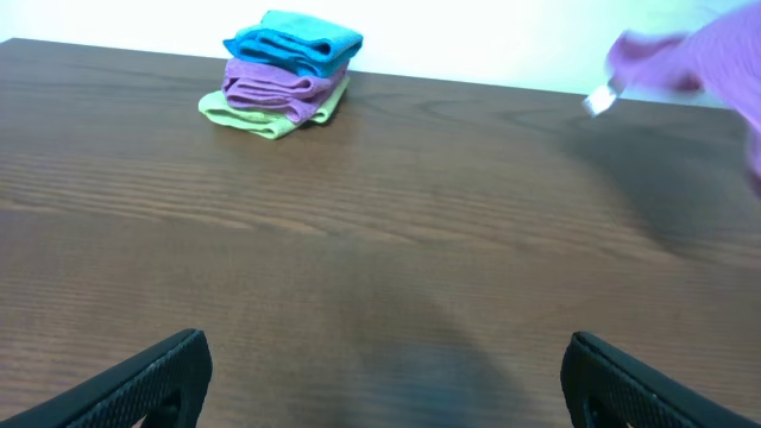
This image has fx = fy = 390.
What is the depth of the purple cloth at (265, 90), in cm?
42.6
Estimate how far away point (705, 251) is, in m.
0.355
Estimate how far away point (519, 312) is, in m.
0.285
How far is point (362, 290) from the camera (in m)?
0.286
